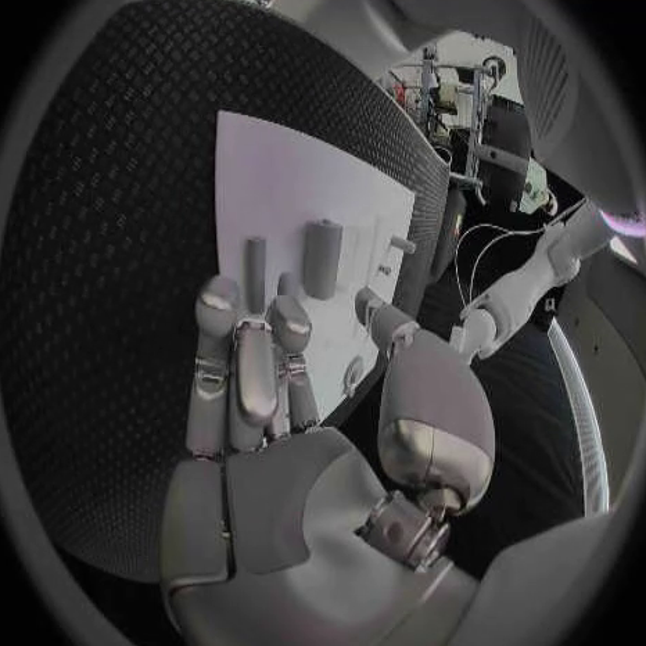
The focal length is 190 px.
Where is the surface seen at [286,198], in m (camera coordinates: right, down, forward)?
(-0.031, -0.083, 0.141)

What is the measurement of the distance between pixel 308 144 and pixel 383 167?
0.147 metres

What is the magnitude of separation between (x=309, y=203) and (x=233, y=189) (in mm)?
73

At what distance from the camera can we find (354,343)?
341 millimetres

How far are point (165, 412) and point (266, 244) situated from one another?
0.152 meters

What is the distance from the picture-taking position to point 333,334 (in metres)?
0.272

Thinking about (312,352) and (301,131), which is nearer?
(301,131)

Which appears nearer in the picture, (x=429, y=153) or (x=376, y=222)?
(x=376, y=222)

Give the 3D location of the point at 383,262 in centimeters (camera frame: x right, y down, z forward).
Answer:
(10.6, -8.5, 31.0)

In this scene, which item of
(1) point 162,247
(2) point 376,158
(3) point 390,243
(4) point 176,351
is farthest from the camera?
(3) point 390,243

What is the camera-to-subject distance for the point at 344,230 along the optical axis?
0.205 meters

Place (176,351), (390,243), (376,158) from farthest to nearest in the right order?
(390,243)
(376,158)
(176,351)

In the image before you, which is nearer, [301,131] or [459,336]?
[301,131]

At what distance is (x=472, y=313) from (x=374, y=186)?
322 millimetres

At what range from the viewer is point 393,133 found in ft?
0.694

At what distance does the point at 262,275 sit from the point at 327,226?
0.064 m

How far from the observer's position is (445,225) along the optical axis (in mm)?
1256

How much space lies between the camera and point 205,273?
0.393 ft

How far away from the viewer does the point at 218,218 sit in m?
0.109

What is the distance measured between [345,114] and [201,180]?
152mm

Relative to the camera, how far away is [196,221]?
101mm

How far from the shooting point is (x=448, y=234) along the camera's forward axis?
4.330 feet

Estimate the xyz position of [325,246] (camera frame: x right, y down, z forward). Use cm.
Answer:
(0.2, -5.4, 15.7)
